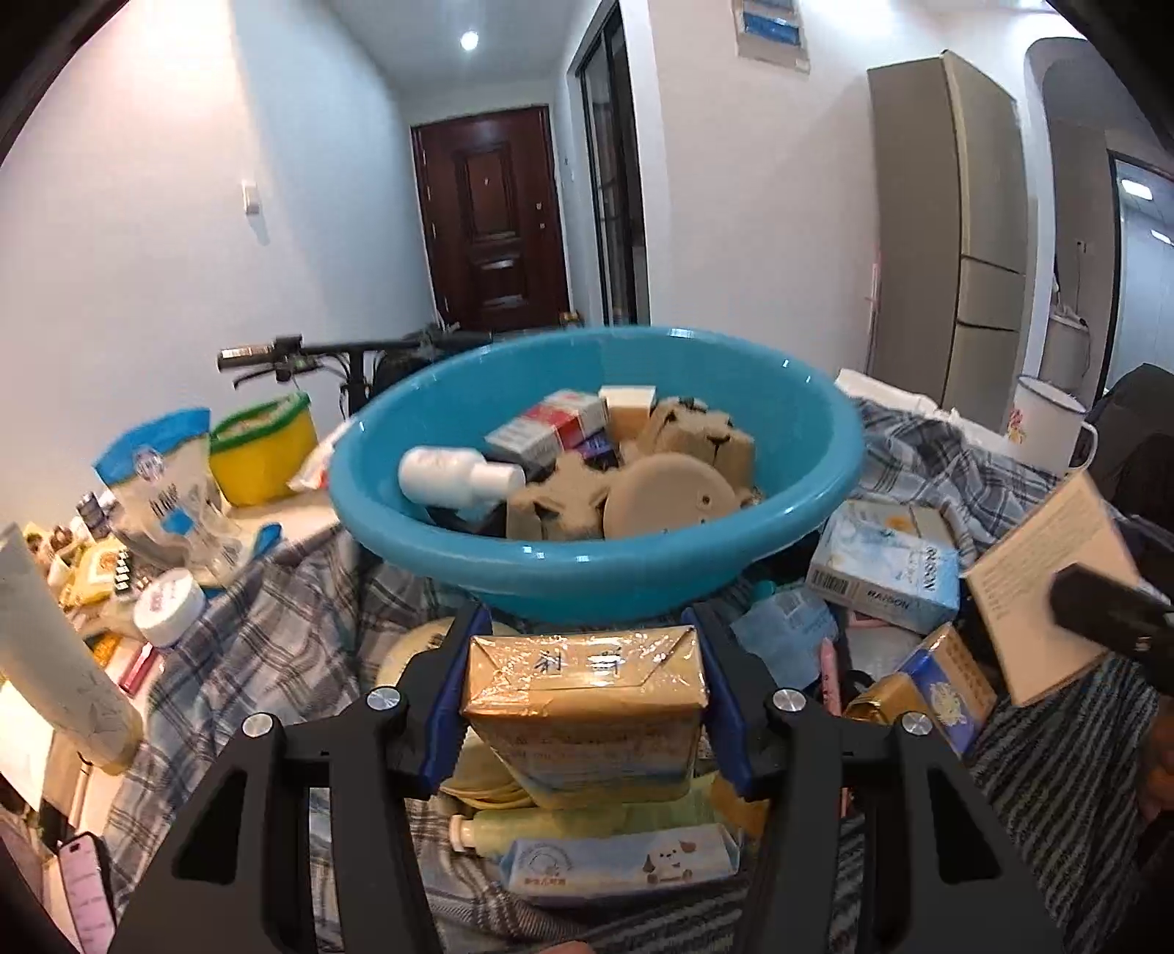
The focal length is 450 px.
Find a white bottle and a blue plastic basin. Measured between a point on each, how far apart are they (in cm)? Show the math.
White bottle: pixel (456, 478), depth ≈ 28.0 cm
Blue plastic basin: pixel (587, 565), depth ≈ 15.4 cm
Difference in the image plane ≈ 9.0 cm
Depth difference = 28.0 - 15.4 = 12.6 cm
Total distance = sqrt(difference in the image plane^2 + depth difference^2) = sqrt(9.0^2 + 12.6^2) = 15.5 cm
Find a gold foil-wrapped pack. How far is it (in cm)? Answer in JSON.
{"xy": [582, 716], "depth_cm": 8.4}
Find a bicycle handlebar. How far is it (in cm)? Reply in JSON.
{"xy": [328, 348], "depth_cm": 62.0}
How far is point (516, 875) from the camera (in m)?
0.107
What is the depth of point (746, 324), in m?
1.500
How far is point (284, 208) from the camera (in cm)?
99.4
